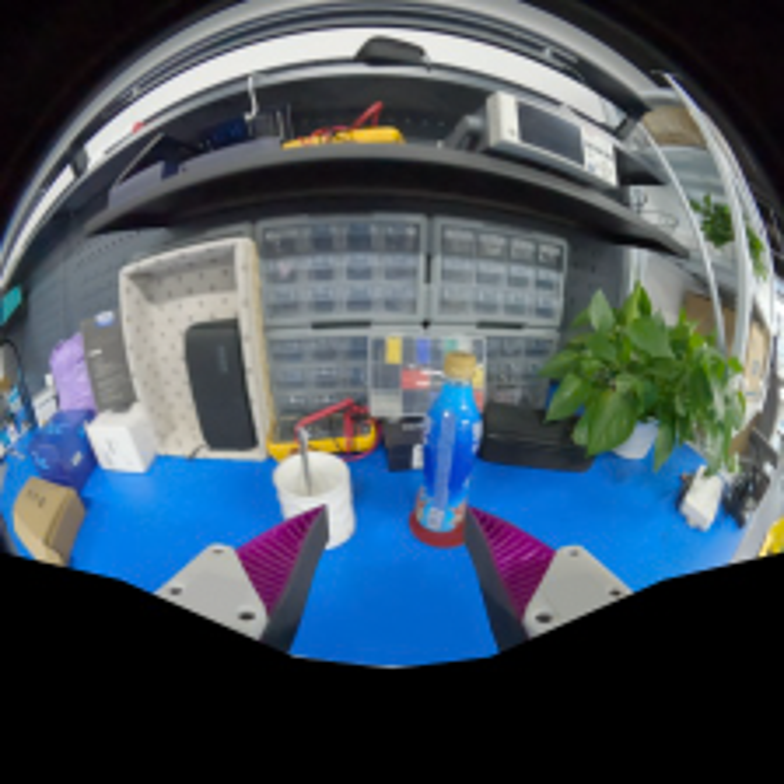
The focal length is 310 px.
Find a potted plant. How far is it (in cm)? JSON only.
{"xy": [631, 376], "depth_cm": 32.4}
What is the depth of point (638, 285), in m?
0.413
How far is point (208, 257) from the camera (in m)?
0.369
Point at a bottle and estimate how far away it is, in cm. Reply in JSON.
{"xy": [453, 425], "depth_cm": 28.3}
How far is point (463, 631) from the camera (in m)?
0.222
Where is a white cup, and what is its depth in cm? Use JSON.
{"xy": [330, 477], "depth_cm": 34.0}
